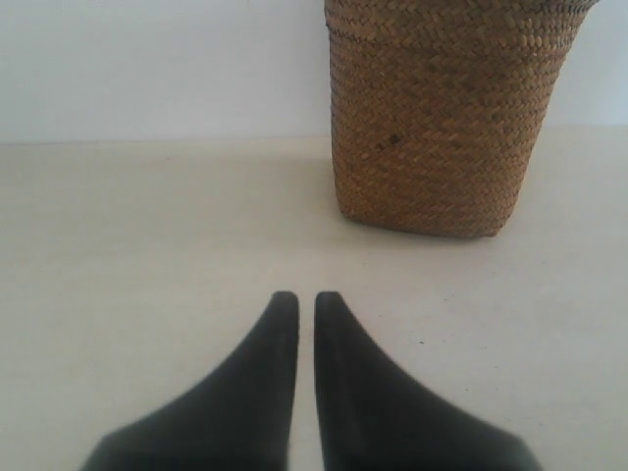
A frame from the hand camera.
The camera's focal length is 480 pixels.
I want the one farther from the camera, the spot at x=40, y=384 or the spot at x=480, y=182. Answer in a sentence.

The spot at x=480, y=182 is the farther one.

closer to camera: the spot at x=254, y=119 or the spot at x=222, y=234? Answer in a sentence.

I'd say the spot at x=222, y=234.

The spot at x=602, y=287 or the spot at x=142, y=143, which one's closer? Answer in a sentence.

The spot at x=602, y=287 is nearer the lens.

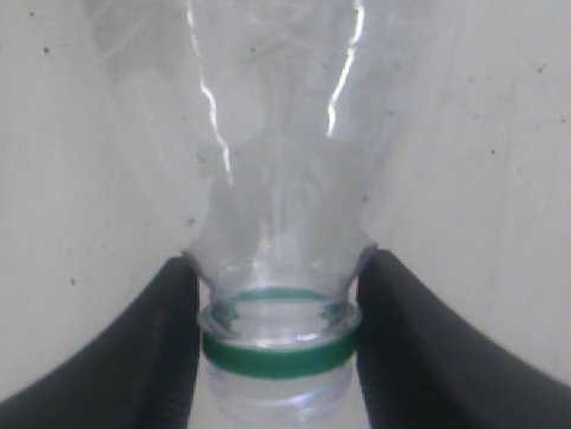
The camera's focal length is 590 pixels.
I want the one farther from the camera, the spot at x=145, y=212 or the spot at x=384, y=329. Answer in a sentence.

The spot at x=145, y=212 is the farther one.

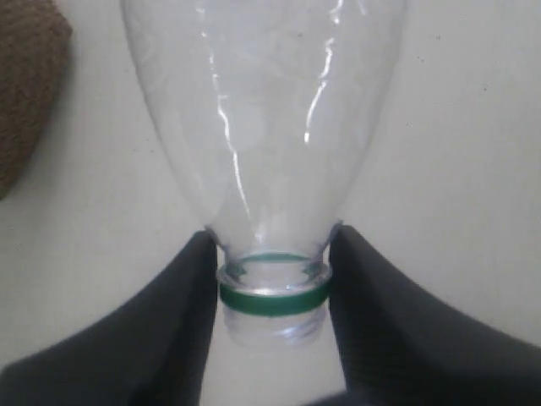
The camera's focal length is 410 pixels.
I want the one farther from the camera, the spot at x=275, y=63 or the spot at x=139, y=302. Answer in a sentence.

The spot at x=275, y=63 is the farther one.

